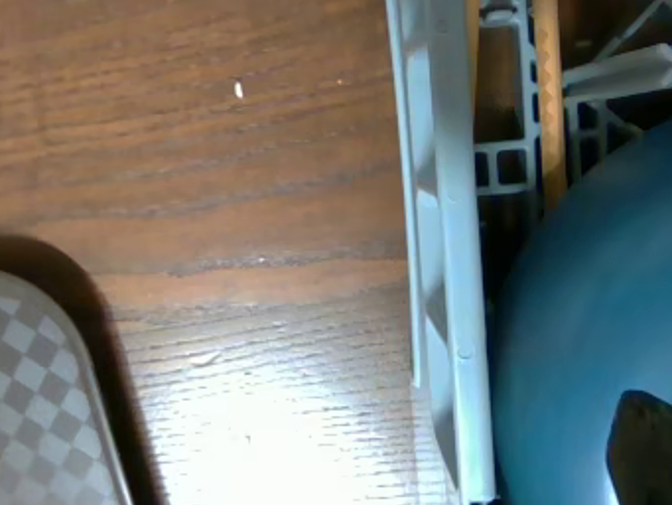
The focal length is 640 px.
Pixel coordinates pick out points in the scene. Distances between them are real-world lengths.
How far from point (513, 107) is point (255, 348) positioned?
140 millimetres

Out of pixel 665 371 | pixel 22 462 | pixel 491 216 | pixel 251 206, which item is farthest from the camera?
pixel 22 462

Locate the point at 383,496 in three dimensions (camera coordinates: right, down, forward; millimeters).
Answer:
(19, 102, 279)

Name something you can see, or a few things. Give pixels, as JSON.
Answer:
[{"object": "rack", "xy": [426, 257]}, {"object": "chopsticks", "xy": [470, 20]}]

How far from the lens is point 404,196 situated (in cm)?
25.5

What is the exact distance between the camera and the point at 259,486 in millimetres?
281

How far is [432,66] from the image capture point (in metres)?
0.148

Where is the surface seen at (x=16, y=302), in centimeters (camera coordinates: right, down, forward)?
(-13.8, 2.2, 26.6)

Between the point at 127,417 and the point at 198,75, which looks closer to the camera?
the point at 198,75

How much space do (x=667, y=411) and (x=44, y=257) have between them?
0.813 ft

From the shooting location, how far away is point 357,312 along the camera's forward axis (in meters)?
0.266

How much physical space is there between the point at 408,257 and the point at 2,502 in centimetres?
21.5

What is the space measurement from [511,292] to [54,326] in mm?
187

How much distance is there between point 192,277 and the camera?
10.50 inches

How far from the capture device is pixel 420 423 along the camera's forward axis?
27.3 centimetres

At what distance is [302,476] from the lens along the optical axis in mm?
279

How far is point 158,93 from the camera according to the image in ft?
0.834

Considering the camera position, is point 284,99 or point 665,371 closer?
point 665,371
